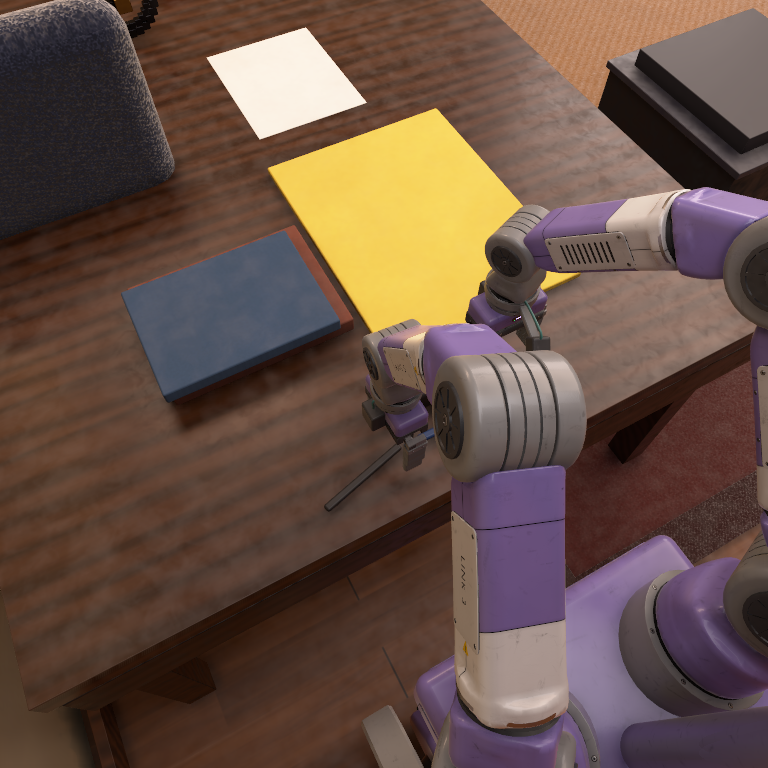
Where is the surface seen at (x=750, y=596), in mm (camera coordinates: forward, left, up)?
(606, -345, -200)

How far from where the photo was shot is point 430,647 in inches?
63.54

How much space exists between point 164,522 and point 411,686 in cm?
87.8

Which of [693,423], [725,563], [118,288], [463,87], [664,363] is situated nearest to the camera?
[725,563]

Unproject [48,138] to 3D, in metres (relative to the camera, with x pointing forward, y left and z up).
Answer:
(1.175, 0.614, 0.449)

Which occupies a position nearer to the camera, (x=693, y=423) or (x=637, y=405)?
(x=637, y=405)

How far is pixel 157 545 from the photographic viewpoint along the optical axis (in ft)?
3.206

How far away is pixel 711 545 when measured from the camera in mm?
1722

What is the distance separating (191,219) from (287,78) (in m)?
0.486

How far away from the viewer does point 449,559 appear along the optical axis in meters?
1.725

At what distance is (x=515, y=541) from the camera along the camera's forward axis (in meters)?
0.464

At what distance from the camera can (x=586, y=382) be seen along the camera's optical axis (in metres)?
1.121

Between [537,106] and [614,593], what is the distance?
45.31 inches

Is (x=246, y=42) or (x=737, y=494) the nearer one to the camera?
(x=246, y=42)

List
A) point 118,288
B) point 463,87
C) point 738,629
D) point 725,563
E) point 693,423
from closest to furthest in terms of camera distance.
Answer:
point 738,629 < point 725,563 < point 118,288 < point 463,87 < point 693,423

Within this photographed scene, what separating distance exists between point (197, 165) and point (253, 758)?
53.25 inches

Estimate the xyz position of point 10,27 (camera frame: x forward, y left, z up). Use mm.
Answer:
(1046, 608, 581)

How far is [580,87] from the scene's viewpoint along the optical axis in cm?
269.4

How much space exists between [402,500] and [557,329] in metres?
0.437

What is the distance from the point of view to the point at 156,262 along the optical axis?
1.258 metres

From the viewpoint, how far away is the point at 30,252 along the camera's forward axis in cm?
127.1

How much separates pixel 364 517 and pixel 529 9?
286.5cm

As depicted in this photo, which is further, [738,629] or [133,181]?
[133,181]
